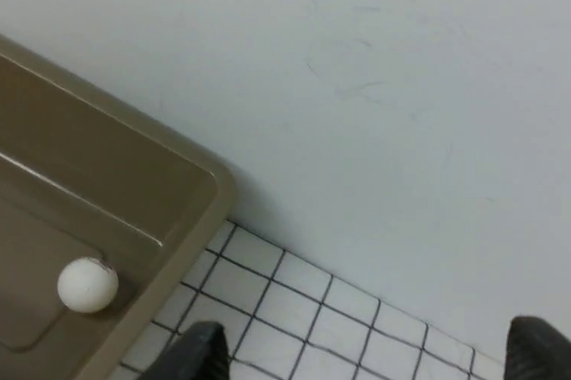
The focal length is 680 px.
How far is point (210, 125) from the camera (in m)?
0.525
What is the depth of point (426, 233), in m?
0.526
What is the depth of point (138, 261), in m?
0.536
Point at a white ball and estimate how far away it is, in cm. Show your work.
Location: (87, 285)
Endpoints: (60, 272), (113, 298)
Size in the image = √((113 − 60)² + (298 − 272)²) = 59 px
True size ≈ 3.9 cm
Distance from the camera = focal length × true size ÷ size in the image = 680 × 3.9 ÷ 59 = 44.9 cm
